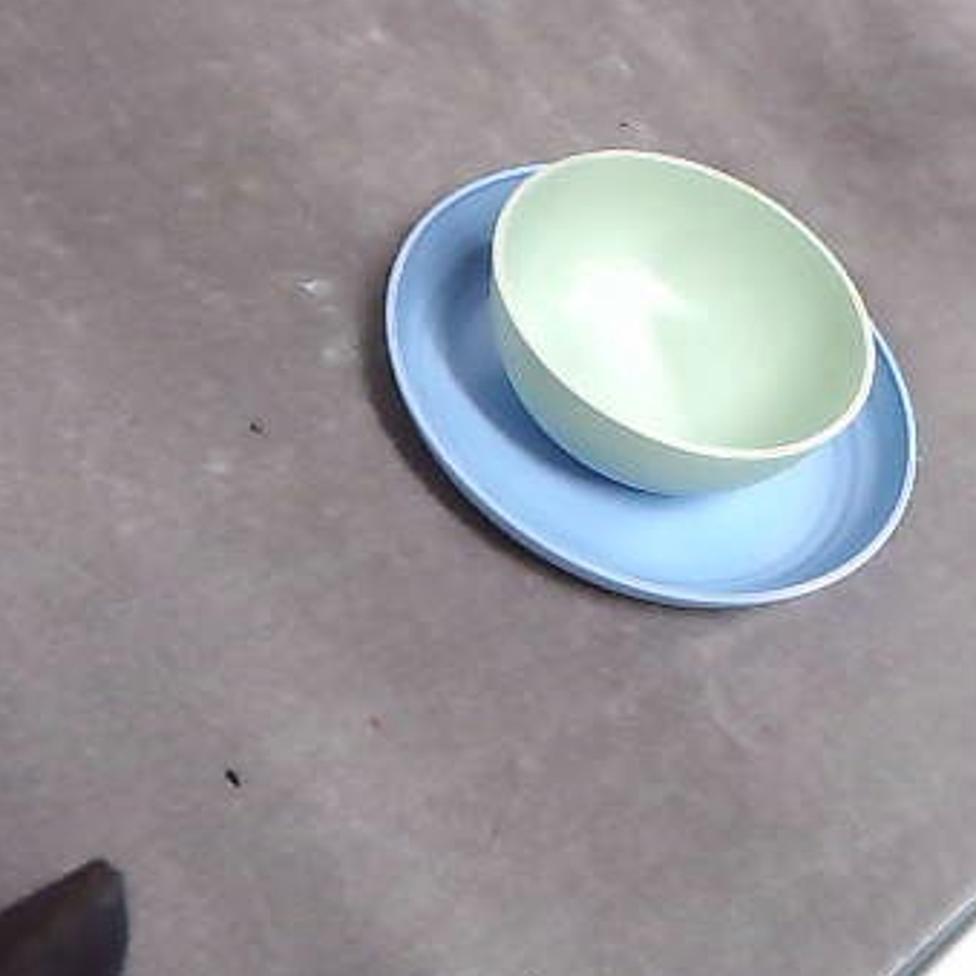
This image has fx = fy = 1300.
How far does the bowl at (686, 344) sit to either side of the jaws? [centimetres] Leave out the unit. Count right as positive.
2.7
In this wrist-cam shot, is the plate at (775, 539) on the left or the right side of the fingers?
right
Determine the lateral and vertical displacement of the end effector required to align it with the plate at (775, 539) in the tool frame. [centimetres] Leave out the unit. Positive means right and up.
[5.6, -7.9]
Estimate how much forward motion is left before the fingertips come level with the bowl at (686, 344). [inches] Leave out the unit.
15.7
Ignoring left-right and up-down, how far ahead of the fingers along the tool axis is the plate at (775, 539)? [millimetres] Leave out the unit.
334
